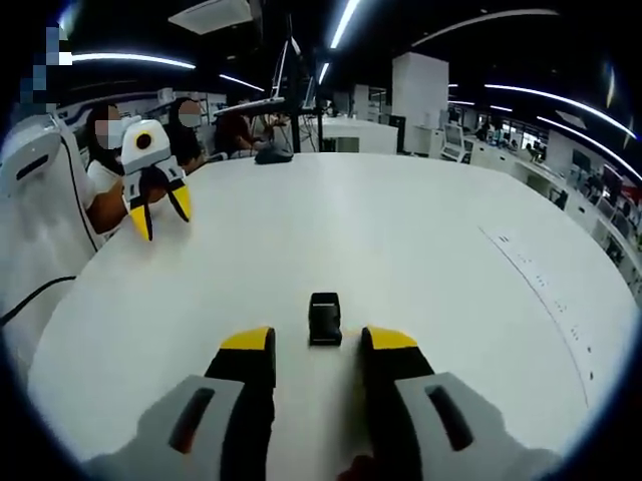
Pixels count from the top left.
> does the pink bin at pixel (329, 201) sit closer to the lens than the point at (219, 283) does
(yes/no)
This photo doesn't show any pink bin.
> I'd like the distance from the camera to the white table at pixel (421, 241). Use cm. Roughly is fine.
Roughly 21 centimetres from the viewpoint.
> Which one is more distant from the lens: the point at (322, 408) or the point at (414, 106)?
Farther: the point at (414, 106)
> Find the black plastic buckle and give the pixel.
(324, 319)
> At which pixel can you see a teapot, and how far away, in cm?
This photo doesn't show any teapot.
> What distance separates the point at (441, 237) from the point at (390, 309)? Use cm. Roughly is fine.
12 centimetres or so.
